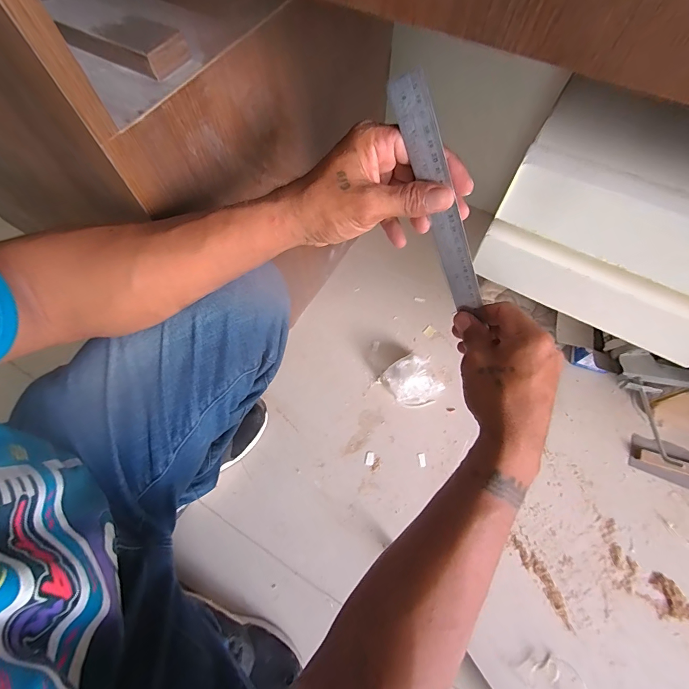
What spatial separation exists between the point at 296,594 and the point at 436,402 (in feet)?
1.314

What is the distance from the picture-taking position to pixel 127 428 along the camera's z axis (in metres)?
0.351

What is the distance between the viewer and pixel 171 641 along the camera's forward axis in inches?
12.85

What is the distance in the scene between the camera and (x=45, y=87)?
0.242 metres

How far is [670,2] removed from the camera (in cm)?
15.0

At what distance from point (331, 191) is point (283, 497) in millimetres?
531

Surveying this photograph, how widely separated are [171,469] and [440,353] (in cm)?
52.9

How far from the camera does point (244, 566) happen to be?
585mm

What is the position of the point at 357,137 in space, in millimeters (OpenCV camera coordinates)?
(10, -156, 273)

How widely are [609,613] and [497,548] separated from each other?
501 millimetres

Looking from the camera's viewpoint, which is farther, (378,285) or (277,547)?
(378,285)

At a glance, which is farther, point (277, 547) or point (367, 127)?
point (277, 547)

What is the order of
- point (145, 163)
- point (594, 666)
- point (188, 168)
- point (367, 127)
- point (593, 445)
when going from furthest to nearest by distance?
1. point (593, 445)
2. point (594, 666)
3. point (188, 168)
4. point (145, 163)
5. point (367, 127)

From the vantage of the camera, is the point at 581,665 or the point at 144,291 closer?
the point at 144,291

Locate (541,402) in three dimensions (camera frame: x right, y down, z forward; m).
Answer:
(0.158, 0.046, 0.289)

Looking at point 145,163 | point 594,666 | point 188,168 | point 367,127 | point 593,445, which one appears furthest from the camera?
point 593,445

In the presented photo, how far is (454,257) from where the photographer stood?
12.78 inches

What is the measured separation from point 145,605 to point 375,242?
2.493ft

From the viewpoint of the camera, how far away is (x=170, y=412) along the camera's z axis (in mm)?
353

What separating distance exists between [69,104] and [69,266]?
0.362ft

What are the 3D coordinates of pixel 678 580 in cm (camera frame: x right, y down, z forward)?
(54.0, 38.1, 58.2)

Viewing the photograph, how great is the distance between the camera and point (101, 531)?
0.993ft

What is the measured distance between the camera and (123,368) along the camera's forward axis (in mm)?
345
